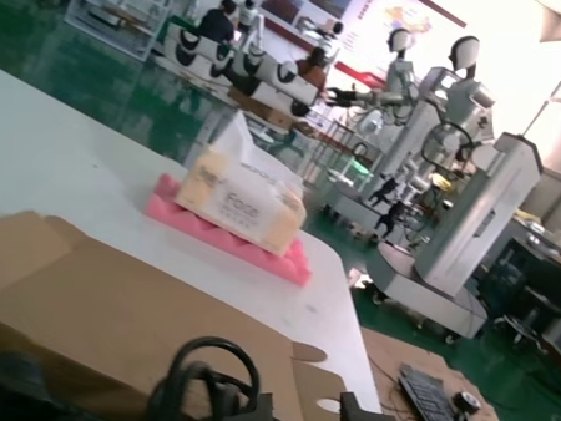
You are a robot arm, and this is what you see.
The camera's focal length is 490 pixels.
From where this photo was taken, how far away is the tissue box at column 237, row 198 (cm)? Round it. About 61 cm
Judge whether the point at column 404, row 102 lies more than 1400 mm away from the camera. Yes
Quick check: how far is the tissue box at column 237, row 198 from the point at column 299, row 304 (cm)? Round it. About 15 cm
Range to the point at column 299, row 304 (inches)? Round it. About 24 in
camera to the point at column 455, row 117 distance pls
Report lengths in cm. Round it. About 242 cm
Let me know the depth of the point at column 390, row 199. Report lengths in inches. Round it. About 107 in
